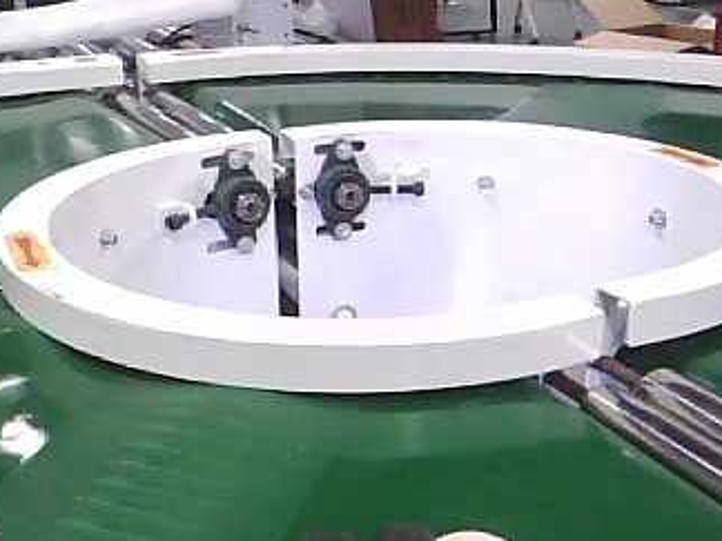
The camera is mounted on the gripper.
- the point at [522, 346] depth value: 66.2 cm.
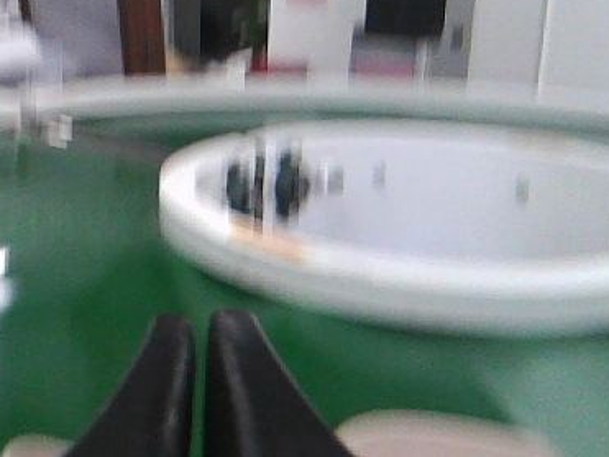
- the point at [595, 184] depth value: 108.1 cm.
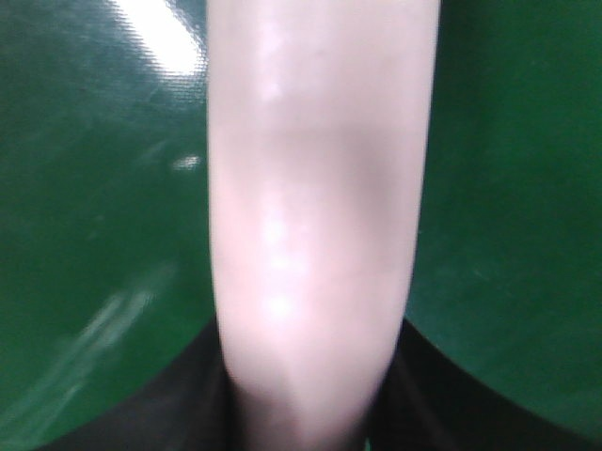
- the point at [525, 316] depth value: 17.3 cm.
